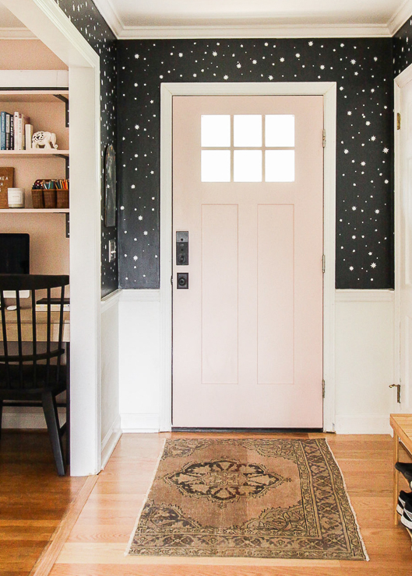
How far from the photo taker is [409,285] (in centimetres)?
345

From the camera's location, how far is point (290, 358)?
12.4ft

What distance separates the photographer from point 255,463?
3.28 m

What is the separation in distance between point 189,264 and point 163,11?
4.75ft

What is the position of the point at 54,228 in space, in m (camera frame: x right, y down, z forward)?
(-0.93, -0.36, 3.78)

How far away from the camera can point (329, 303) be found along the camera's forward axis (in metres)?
3.73

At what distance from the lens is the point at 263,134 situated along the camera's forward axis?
12.2ft

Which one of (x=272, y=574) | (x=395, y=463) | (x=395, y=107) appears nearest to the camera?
(x=272, y=574)

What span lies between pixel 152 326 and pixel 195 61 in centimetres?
163

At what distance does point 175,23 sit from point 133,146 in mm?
755

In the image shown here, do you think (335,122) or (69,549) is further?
(335,122)

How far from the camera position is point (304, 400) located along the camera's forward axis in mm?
3798

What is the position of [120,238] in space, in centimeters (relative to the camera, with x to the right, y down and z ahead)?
(-52, -31, 378)

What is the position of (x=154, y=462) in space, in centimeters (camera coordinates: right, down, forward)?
(-27, 93, 333)

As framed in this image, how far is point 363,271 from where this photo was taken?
3730mm

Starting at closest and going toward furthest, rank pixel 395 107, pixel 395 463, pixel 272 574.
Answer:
pixel 272 574 → pixel 395 463 → pixel 395 107

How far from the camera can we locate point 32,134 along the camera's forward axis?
361 centimetres

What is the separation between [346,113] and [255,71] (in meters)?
0.61

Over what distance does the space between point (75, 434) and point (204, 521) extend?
0.87 m

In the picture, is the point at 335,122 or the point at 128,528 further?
the point at 335,122

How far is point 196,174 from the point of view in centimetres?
373

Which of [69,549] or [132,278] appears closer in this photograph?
[69,549]

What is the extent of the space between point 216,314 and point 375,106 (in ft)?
5.15
